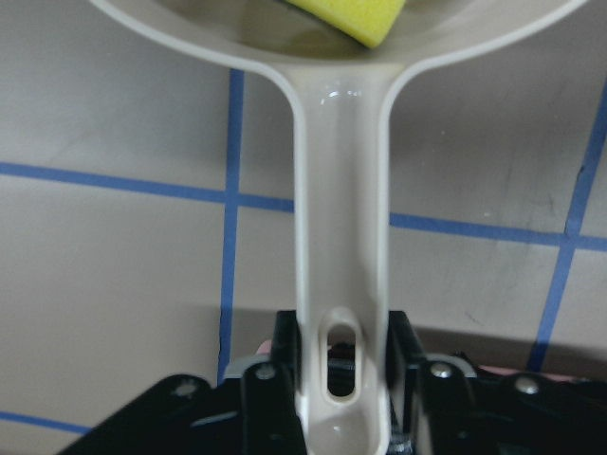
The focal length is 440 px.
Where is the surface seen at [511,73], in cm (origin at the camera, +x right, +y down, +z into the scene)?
(12.4, -9.5, 27.5)

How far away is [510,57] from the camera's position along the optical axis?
10.73 inches

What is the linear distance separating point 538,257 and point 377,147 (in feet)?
0.719

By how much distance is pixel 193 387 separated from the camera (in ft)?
0.343

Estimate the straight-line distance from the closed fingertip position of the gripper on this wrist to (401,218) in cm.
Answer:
16.3

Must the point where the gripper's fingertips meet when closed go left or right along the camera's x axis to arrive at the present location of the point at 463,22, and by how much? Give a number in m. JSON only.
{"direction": "right", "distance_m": 0.045}

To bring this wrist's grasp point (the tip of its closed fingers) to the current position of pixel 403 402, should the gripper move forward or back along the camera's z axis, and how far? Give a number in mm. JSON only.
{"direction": "back", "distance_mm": 30}

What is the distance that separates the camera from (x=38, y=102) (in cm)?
31.5

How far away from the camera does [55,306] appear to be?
0.360 metres

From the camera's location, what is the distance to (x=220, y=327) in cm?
34.8

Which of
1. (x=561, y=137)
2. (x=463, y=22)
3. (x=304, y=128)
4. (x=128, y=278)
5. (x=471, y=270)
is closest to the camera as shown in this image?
(x=304, y=128)

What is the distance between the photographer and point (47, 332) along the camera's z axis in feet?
1.206

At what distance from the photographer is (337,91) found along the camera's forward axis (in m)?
0.141

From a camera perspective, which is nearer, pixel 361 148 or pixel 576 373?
pixel 361 148

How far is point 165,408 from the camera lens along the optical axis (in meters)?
0.096

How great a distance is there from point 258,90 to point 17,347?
0.985 ft

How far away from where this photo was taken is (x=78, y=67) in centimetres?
30.4

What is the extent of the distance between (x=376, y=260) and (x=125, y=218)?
0.248 m

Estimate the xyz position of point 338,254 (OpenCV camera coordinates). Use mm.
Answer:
(9, 9, 147)

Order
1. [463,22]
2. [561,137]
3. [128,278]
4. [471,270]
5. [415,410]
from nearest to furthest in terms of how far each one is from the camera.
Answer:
1. [415,410]
2. [463,22]
3. [561,137]
4. [471,270]
5. [128,278]

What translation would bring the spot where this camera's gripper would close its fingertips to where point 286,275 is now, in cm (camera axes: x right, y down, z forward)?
(-3.0, -0.2, 17.0)

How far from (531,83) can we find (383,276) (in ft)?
0.668

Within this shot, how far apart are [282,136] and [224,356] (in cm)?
18.1

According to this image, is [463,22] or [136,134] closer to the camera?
[463,22]

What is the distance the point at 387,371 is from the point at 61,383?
0.345 meters

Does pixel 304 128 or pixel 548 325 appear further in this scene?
pixel 548 325

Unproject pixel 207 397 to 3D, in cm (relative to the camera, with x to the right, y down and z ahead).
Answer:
(-2.5, 4.1, 10.6)
